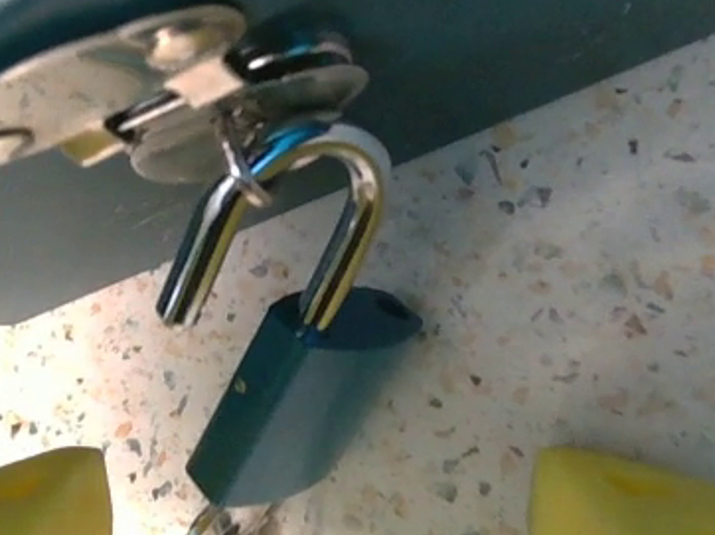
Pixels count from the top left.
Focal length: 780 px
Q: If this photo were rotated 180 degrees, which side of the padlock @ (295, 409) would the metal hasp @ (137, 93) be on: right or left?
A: right
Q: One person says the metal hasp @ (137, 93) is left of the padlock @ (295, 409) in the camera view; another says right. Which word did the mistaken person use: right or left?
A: right
